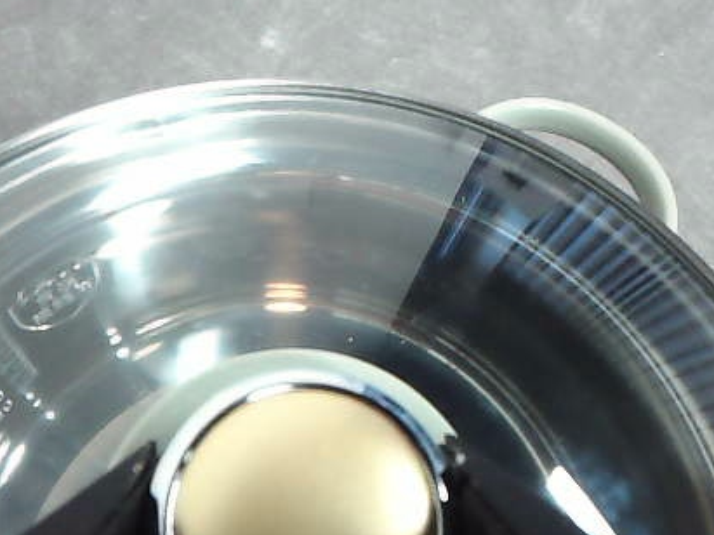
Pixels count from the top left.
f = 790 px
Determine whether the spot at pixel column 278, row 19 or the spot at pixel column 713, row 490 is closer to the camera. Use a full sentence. From the camera's viewpoint, the closer of the spot at pixel column 278, row 19 and the spot at pixel column 713, row 490 is the spot at pixel column 713, row 490.
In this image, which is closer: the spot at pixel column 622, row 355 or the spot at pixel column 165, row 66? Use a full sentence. From the camera's viewpoint, the closer of the spot at pixel column 622, row 355 and the spot at pixel column 165, row 66 is the spot at pixel column 622, row 355.
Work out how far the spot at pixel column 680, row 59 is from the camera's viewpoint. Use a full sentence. The range from the camera to the spot at pixel column 680, row 59 is 42 cm.
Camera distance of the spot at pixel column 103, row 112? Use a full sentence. Seen from the camera, the spot at pixel column 103, row 112 lies at a depth of 19 cm.
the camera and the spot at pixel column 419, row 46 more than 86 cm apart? No.
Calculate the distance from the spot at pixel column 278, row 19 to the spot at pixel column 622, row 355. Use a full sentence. The spot at pixel column 278, row 19 and the spot at pixel column 622, row 355 sit about 27 cm from each other.
